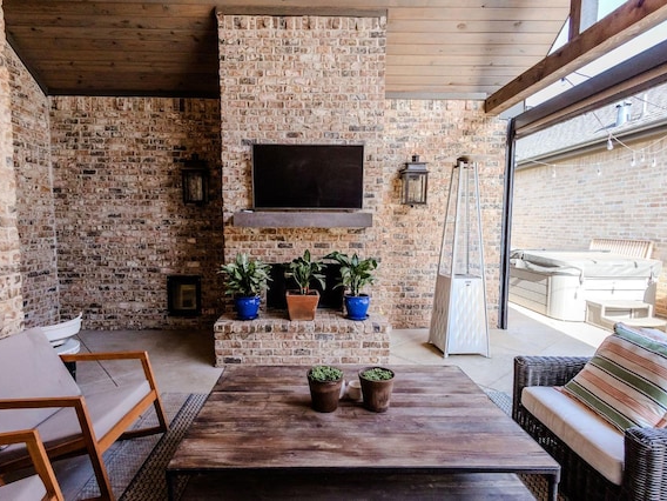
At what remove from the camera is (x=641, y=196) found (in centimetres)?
600

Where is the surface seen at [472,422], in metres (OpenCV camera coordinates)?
(0.66, 0.82, 1.69)

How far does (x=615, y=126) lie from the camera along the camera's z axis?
5.52 metres

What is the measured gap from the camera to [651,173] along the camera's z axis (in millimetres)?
5860

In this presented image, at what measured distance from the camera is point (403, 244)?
4.62m

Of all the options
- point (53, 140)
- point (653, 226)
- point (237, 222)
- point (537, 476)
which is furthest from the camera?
point (653, 226)

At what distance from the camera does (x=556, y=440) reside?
5.94 ft

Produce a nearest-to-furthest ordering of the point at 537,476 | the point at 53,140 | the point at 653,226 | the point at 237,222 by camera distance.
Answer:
1. the point at 537,476
2. the point at 237,222
3. the point at 53,140
4. the point at 653,226

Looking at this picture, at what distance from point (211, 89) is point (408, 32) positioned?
2449 millimetres

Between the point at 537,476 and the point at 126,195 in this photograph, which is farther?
the point at 126,195

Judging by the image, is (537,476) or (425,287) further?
(425,287)

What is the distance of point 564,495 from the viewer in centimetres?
184

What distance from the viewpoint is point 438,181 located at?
4.56 m

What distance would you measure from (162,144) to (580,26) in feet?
14.6

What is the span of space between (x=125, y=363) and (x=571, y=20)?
506 cm

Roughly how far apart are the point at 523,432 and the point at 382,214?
2791 millimetres

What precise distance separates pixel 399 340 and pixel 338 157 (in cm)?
227

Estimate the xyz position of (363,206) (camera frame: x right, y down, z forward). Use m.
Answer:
(0.32, -0.48, 3.80)

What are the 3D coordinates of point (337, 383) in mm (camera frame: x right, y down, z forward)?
(18, 669, 1744)

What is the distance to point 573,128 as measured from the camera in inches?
263

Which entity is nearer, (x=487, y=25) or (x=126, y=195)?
(x=487, y=25)

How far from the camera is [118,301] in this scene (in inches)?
178

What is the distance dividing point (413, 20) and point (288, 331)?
136 inches
